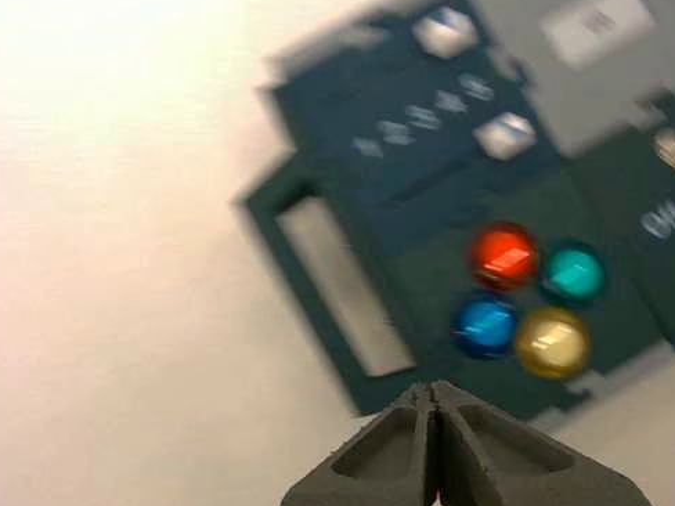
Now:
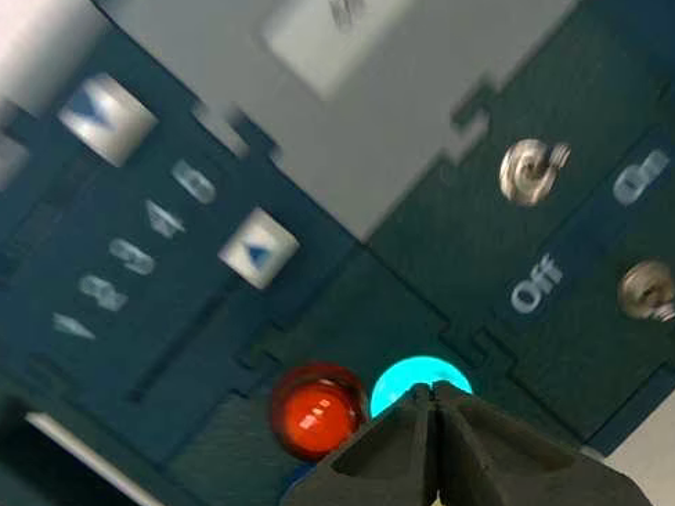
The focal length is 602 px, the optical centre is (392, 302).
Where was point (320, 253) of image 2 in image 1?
[535, 155]
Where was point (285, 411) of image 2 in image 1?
[483, 248]
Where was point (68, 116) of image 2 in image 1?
[417, 26]
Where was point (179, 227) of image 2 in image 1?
[463, 109]
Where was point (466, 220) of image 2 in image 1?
[631, 166]
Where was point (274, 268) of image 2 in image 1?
[511, 153]
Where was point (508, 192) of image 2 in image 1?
[661, 158]
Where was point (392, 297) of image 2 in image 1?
[572, 197]
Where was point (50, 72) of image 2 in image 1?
[416, 0]
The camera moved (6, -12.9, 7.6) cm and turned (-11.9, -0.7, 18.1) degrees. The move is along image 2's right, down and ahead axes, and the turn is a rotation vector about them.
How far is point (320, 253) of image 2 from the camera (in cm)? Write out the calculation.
Match in image 1: (535, 155)
Lens distortion: small
With the camera's turn undone = (535, 155) rotated by (11.9, 0.7, -18.1) degrees = (477, -29)
Disparity in y = -29 - 253 = -282 px
Pixels from centre = -29 - 302 = -331 px
Depth = (focal length * move down - pixels from centre * move ahead) / disparity = (602 * (-12.9) - (-331) * 7.6) / (-282) = (-7765.8 - (-2515.6)) / (-282) = -5250.2 / (-282) = 18.6 cm
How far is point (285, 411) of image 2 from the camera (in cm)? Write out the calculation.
Match in image 1: (483, 248)
Lens distortion: small
With the camera's turn undone = (483, 248) rotated by (11.9, 0.7, -18.1) degrees = (452, 91)
Disparity in y = 91 - 411 = -320 px
Pixels from centre = 91 - 302 = -211 px
Depth = (focal length * move down - pixels from centre * move ahead) / disparity = (602 * (-12.9) - (-211) * 7.6) / (-320) = (-7765.8 - (-1603.6)) / (-320) = -6162.2 / (-320) = 19.3 cm
